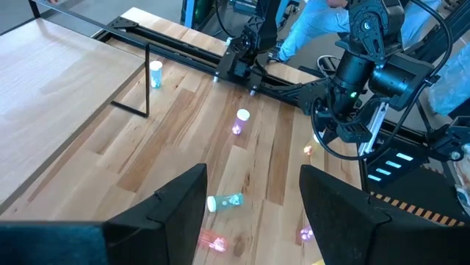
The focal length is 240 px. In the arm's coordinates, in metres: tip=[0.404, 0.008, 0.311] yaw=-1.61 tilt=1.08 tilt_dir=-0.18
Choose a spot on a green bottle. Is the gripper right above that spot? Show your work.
Green bottle: at (223, 202)
Where the gripper would land: below the image
Error right in the image ≈ 0.044 m
Error up in the image ≈ 0.136 m
Image right, in the arm's axes = (cos(yaw), sin(yaw)) = (cos(-1.61), sin(-1.61)) = (-0.039, -0.999)
Image up, in the arm's axes = (-sin(yaw), cos(yaw)) = (0.999, -0.039)
Move = error right × image right + error up × image up = 0.044 × (-0.039, -0.999) + 0.136 × (0.999, -0.039) = (0.134, -0.049) m
Target = tip + move = (0.404, 0.008) + (0.134, -0.049) = (0.538, -0.041) m
Length of the move = √(0.134² + (-0.049)²) = 0.143 m
Lined up (within 0.02 m)? 0.143 ≥ 0.02, so no
